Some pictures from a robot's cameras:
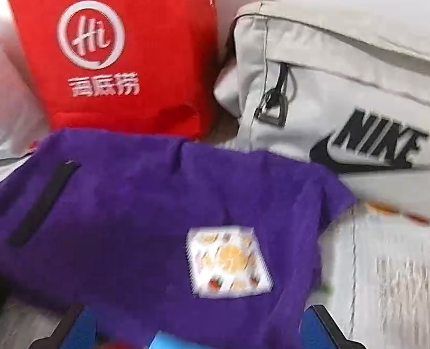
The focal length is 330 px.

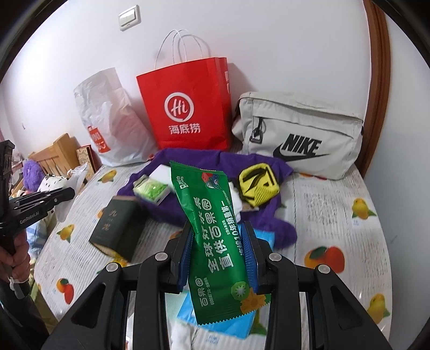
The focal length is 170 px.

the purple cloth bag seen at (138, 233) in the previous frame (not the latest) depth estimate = 29.8cm
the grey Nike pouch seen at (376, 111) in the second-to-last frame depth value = 27.4cm
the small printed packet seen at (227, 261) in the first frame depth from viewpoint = 26.4cm
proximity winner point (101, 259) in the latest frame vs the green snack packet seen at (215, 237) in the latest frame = The green snack packet seen at (215, 237) in the latest frame
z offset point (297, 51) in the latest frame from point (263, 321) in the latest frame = 14.8cm
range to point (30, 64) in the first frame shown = 36.3cm
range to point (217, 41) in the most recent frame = 34.6cm
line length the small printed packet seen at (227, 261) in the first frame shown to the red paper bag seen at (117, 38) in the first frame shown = 25.6cm
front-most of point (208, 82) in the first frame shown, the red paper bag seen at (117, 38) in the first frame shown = The red paper bag seen at (117, 38) in the first frame shown
